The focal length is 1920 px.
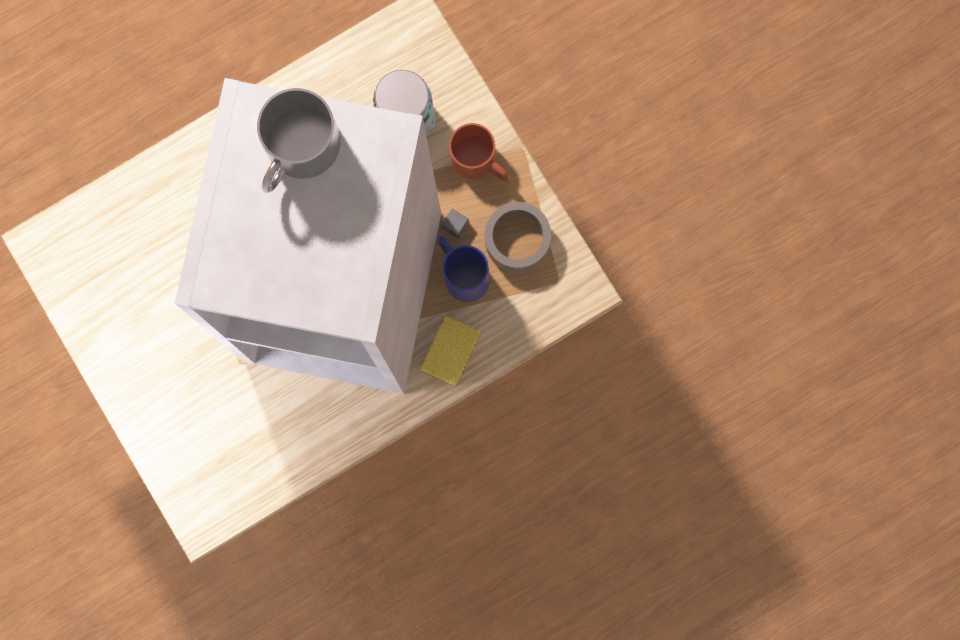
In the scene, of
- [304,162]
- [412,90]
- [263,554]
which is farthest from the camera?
[263,554]

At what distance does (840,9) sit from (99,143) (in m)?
1.42

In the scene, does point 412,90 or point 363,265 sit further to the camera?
point 412,90

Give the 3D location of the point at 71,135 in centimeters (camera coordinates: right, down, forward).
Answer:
(-77.1, -34.8, 361.4)

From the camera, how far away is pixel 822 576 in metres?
3.47

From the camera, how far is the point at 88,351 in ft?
9.52

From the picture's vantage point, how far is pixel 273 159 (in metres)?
2.26

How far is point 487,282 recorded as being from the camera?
112.07 inches

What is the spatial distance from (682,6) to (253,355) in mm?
1240

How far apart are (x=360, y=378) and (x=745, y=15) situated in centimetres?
121.3

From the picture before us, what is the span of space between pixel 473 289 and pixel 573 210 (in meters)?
0.82

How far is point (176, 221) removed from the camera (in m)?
2.93

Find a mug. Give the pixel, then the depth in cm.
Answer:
(297, 136), 232.2 cm

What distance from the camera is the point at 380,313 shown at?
229.3 cm

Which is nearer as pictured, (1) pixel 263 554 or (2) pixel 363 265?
(2) pixel 363 265

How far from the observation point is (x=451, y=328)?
287.3 cm

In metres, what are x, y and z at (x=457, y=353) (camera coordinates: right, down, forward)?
(-0.034, 0.050, 2.868)

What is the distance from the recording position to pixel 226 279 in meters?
2.30
